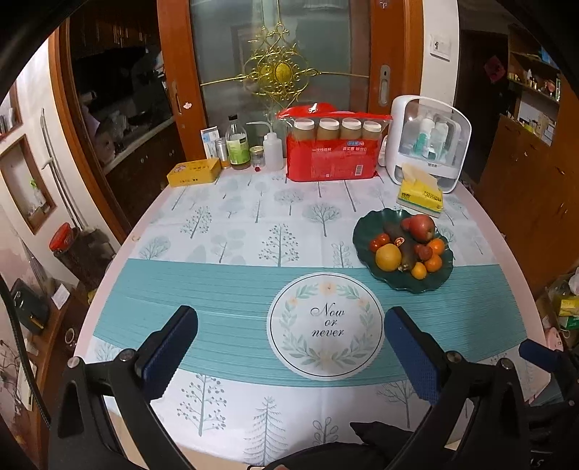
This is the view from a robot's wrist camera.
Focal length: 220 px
In three-dimensional space, how far apart are the plate at (362, 234) and the surface at (408, 104), in millimetres? Just the number.
425

In three-dimensional space, how far apart are the surface at (370, 136) and the surface at (283, 378), in millimetres? Just the number.
627

In three-dimensional space, how far apart are the surface at (243, 357) and the surface at (398, 150), in millimetres? Just the number.
657

